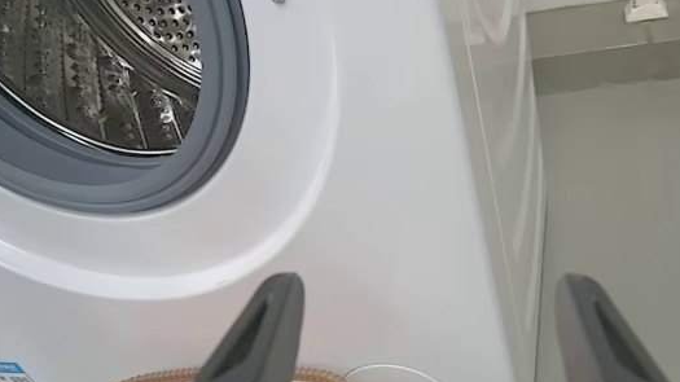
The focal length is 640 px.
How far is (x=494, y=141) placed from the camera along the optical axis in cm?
49.4

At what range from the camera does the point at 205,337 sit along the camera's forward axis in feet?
2.00

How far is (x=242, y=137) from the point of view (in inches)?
19.33

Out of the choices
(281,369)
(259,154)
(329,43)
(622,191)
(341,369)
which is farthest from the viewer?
(622,191)

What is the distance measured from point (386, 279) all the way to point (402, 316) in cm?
4.2

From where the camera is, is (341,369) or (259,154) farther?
(341,369)

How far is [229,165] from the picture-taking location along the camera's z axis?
20.04 inches

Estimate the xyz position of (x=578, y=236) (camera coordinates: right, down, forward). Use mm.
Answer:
(331, 63, 854)

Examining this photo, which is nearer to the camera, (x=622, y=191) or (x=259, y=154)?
(x=259, y=154)

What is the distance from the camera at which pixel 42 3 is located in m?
0.87

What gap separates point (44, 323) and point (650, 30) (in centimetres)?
112.8

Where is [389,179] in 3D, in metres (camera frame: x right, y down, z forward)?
(0.034, -0.008, 0.449)

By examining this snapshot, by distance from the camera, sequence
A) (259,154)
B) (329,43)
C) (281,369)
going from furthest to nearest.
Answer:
(259,154), (329,43), (281,369)

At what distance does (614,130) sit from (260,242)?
0.77 m

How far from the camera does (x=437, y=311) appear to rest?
50.8 centimetres

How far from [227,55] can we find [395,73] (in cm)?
12.2

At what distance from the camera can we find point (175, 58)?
3.112ft

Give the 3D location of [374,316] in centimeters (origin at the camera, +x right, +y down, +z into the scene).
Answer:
(2.9, 10.7, 53.0)

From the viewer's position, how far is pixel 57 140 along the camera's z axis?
646 mm

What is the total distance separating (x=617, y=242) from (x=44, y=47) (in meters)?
0.78

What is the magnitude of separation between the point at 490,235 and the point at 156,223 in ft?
0.95

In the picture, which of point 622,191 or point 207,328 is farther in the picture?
point 622,191

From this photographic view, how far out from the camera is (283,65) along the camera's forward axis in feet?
1.46
